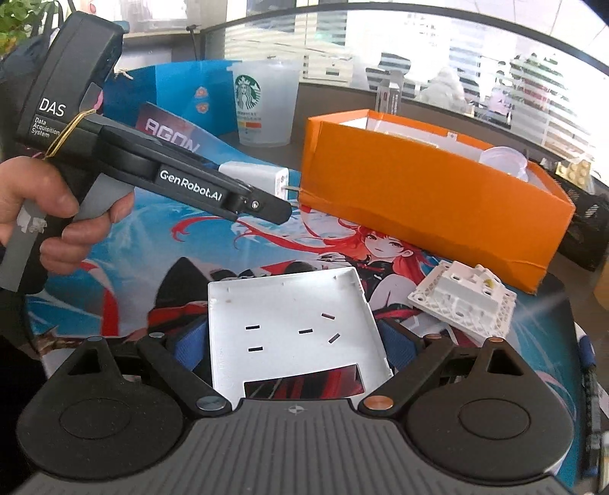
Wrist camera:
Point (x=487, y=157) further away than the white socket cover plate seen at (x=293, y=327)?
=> yes
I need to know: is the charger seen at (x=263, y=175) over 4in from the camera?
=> yes
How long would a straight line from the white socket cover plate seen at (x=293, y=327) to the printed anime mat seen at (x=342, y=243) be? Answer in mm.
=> approx. 152mm
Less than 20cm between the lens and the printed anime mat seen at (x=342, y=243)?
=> no
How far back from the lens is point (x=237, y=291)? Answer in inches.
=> approx. 5.5in
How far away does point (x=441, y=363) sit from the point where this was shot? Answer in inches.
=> approx. 2.8in
